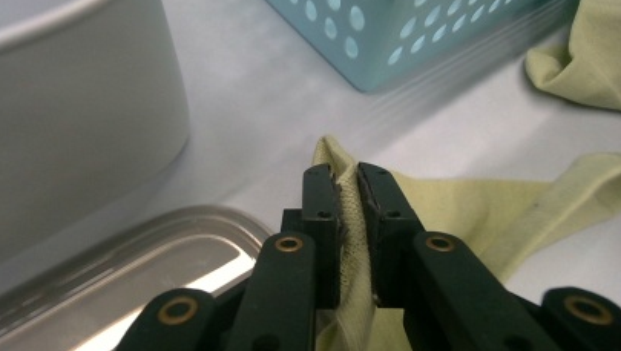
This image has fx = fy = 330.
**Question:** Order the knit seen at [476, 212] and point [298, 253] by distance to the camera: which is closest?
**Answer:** Point [298, 253], it seems.

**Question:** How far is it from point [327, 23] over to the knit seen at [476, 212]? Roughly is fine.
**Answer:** About 0.10 meters, straight-line.

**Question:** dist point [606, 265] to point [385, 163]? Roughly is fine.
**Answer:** 0.10 meters

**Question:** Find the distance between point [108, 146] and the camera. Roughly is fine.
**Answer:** That's 0.10 meters.

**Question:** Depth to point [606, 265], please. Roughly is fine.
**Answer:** About 0.13 meters from the camera.

